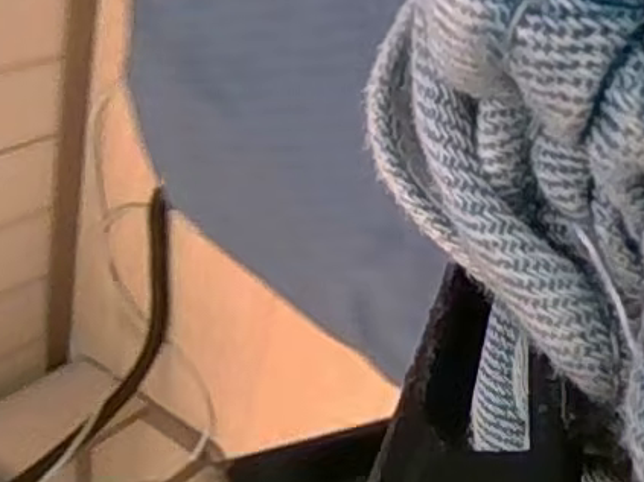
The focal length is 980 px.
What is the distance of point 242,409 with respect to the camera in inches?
62.20

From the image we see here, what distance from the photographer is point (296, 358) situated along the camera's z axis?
1.471 metres

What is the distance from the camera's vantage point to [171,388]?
1674 mm

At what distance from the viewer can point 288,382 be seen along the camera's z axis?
1497 mm
